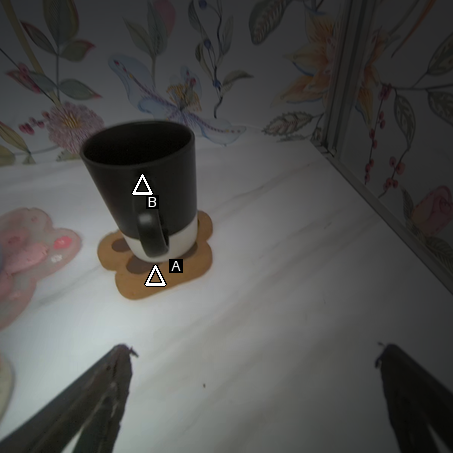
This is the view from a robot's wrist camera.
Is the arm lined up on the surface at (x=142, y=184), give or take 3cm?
No
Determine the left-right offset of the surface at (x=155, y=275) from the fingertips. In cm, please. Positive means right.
-8.8
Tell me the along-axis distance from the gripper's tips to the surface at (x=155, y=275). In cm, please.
12.5
